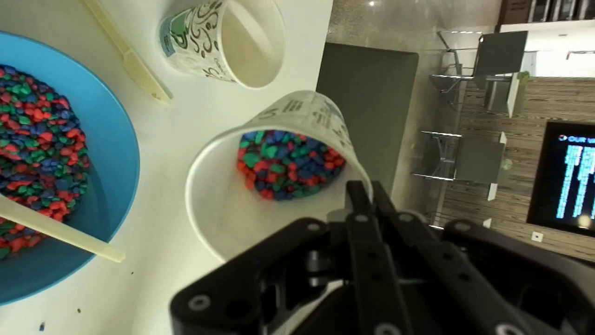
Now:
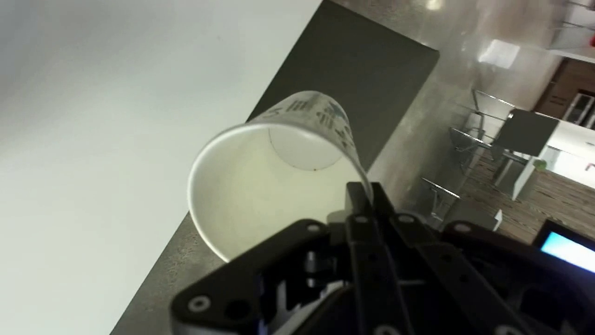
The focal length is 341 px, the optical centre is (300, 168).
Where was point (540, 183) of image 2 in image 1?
[529, 91]
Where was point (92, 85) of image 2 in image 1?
hidden
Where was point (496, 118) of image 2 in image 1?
[468, 49]
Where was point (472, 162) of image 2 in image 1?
[460, 96]
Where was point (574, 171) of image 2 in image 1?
[555, 64]
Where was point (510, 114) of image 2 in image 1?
[480, 39]
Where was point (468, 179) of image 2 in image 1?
[462, 113]
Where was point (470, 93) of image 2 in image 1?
[436, 36]
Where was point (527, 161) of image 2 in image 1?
[510, 77]
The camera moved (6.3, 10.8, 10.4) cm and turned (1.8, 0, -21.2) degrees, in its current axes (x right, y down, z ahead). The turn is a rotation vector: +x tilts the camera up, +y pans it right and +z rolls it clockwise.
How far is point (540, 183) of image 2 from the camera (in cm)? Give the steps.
Same point in image 1: (529, 91)
Lens distortion: small
Without the rotation = (529, 91) rotated by (-1.8, 0, 21.2) degrees = (539, 189)
Parallax in y = 189 - 183 = 6 px, too small to triangulate
Estimated depth ≈ 446.1 cm
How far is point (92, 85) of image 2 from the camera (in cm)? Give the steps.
Same point in image 1: hidden, so can't triangulate
Estimated depth ≈ 33.6 cm
